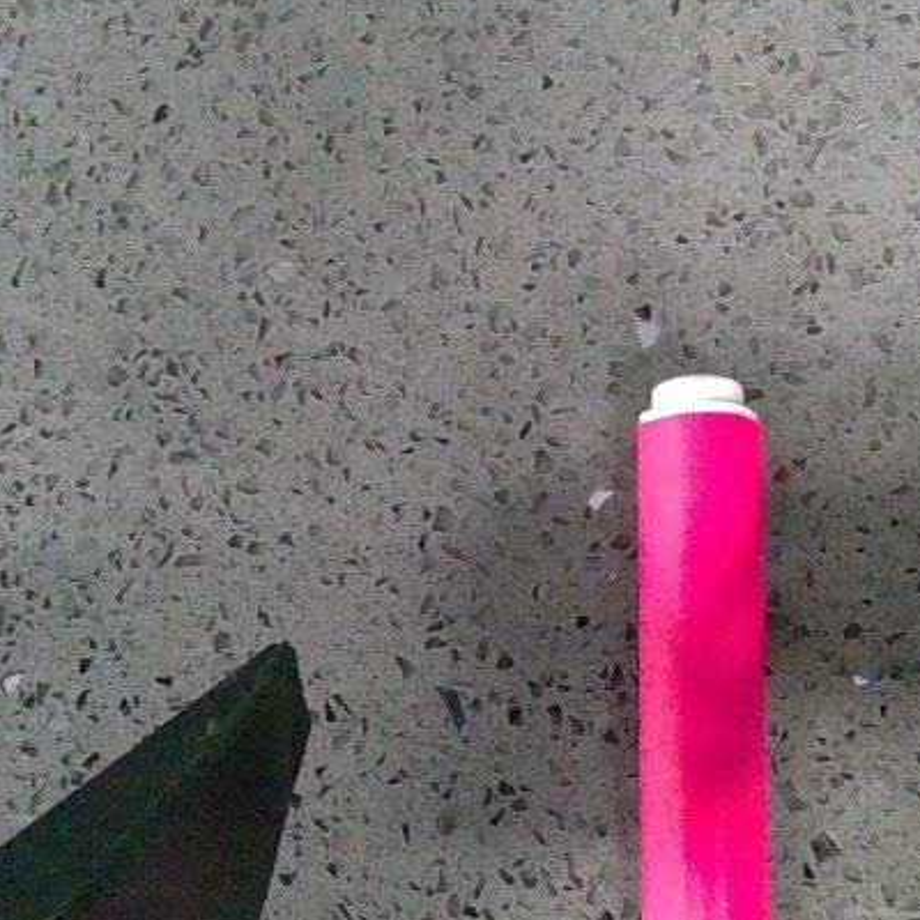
If I'm looking through this camera, how far away is the pink pen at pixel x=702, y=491 (inches)? No need to be exact. 4
Camera frame question: should the TCP go up or down to point at the pink pen? up
